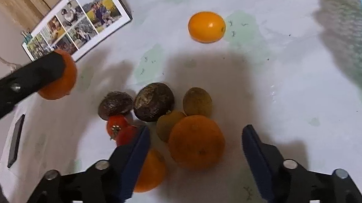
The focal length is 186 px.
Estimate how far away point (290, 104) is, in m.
0.13
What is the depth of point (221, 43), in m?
0.21
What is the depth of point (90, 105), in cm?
24.3
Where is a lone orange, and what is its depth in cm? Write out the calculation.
Pixel: (207, 26)
Edges: (187, 27), (226, 27)
Size in the image = 226 - 187 = 39 px
Physical size ≈ 4.4 cm
Depth = focal length * physical size / size in the image = 186 * 4.4 / 39 = 21.0 cm
